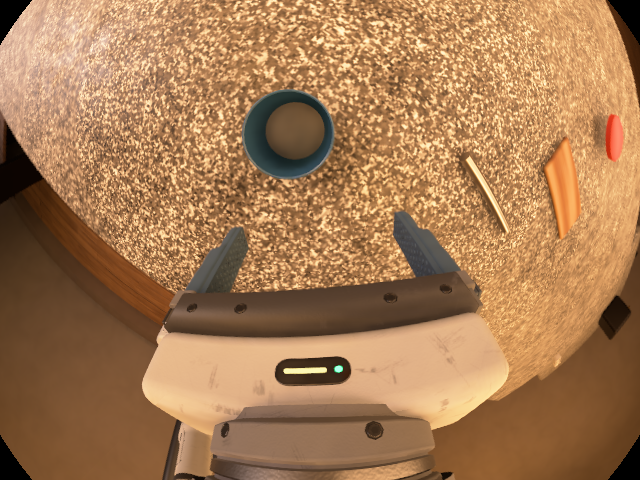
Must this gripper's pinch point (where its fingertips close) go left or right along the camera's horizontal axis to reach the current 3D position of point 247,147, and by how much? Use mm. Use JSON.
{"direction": "left", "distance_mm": 60}

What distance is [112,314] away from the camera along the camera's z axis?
1.80 metres

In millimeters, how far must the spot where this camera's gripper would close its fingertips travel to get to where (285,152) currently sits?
120

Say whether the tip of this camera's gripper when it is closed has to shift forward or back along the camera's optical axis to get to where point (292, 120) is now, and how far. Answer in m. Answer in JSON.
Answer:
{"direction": "forward", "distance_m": 0.053}

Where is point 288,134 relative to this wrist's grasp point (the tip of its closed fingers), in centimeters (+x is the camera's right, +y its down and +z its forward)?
(-3.3, -10.7, 6.1)

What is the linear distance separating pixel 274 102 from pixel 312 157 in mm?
68

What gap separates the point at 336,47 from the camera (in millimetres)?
181

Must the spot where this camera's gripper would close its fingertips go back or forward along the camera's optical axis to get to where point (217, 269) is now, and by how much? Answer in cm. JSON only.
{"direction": "back", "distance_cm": 4.8}

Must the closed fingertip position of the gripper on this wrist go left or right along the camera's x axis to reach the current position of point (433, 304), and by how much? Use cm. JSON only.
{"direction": "right", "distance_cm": 3.7}

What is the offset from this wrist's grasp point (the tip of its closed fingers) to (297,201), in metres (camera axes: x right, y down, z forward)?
(-0.027, -0.040, 0.111)

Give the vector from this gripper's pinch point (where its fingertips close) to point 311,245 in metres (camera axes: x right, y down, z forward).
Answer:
(-0.011, 0.015, 0.143)

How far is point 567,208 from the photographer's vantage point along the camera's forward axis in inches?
10.17

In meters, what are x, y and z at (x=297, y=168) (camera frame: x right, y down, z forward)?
(-0.021, -0.067, 0.205)

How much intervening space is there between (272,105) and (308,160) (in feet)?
0.22

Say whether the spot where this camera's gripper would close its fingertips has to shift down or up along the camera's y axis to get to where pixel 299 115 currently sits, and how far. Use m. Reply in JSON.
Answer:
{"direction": "up", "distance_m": 0.125}

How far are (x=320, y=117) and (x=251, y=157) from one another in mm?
93

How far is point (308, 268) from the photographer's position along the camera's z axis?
327 mm

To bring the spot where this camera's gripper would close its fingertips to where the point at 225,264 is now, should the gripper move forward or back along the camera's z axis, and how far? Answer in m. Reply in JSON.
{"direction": "back", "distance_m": 0.038}

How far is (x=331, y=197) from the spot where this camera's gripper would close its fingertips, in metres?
0.12

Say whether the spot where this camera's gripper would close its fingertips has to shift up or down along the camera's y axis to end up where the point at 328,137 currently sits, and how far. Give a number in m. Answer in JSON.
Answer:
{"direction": "up", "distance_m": 0.085}
